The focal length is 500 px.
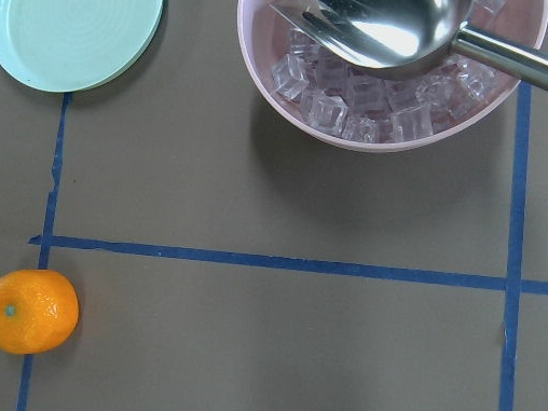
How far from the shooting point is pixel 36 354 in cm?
44.3

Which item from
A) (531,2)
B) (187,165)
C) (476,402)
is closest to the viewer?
(531,2)

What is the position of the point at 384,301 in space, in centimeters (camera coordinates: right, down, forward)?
(8.9, 7.7, 40.1)

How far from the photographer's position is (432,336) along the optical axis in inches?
15.44

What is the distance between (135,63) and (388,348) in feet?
1.12

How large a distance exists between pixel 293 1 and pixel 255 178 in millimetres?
144

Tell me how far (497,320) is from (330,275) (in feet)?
0.43

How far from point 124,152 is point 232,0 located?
17.1 centimetres

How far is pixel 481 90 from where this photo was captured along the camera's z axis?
0.35 m

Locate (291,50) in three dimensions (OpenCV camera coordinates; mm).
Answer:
(14, -121, 393)

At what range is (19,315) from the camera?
15.43 inches

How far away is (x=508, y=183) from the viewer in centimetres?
40.0

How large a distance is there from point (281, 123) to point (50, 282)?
241 mm

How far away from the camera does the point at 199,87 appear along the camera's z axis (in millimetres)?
454

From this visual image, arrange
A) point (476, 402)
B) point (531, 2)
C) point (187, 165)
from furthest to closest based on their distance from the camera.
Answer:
point (187, 165)
point (476, 402)
point (531, 2)

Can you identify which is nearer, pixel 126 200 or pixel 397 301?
pixel 397 301

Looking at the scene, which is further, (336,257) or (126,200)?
(126,200)

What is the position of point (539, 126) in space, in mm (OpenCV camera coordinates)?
(210, -62, 402)

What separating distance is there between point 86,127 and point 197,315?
0.21 metres

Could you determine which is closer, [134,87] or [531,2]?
[531,2]

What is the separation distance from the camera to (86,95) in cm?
47.2

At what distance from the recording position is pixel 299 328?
40.9cm

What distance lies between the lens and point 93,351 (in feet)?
1.43
